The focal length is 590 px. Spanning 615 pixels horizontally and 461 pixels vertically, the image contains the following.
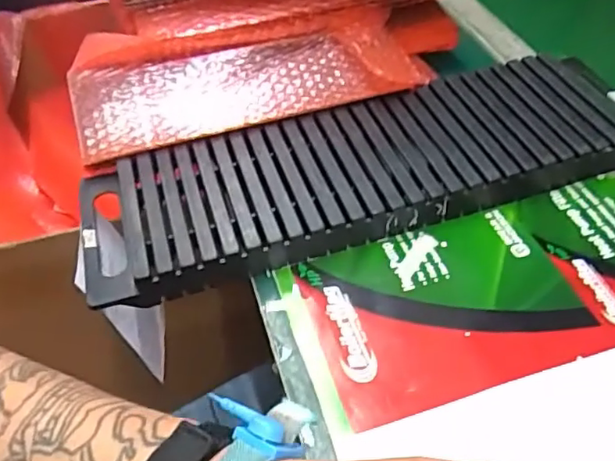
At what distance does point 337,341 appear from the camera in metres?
0.389

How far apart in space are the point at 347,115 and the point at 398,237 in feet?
0.407

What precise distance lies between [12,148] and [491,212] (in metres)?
0.826

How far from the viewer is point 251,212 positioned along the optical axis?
1.431 ft

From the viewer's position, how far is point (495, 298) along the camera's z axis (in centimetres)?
40.4

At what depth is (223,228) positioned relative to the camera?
0.425 metres

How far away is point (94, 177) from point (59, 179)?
68.3 centimetres

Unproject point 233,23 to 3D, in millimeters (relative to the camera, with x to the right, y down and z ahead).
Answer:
(-64, -179, 509)

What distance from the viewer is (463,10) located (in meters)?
0.687

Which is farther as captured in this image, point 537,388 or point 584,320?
point 584,320

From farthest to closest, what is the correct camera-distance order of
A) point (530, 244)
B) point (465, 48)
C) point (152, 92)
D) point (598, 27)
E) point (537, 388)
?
point (598, 27), point (465, 48), point (152, 92), point (530, 244), point (537, 388)

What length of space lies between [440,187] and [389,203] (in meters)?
0.043

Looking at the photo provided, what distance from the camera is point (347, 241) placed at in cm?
43.6

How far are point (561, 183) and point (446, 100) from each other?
121mm

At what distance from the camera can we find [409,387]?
14.26 inches

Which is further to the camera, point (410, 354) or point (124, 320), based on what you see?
point (124, 320)

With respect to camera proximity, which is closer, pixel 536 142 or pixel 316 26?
pixel 536 142

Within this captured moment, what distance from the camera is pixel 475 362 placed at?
0.371 m

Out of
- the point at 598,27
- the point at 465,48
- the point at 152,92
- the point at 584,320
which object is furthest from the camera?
the point at 598,27

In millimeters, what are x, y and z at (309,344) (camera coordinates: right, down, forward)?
(1, 75, 387)

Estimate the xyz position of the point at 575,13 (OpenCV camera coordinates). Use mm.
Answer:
(482, -390, 1057)

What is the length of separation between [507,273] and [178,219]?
9.37 inches

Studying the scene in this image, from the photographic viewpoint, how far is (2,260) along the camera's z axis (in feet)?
2.208
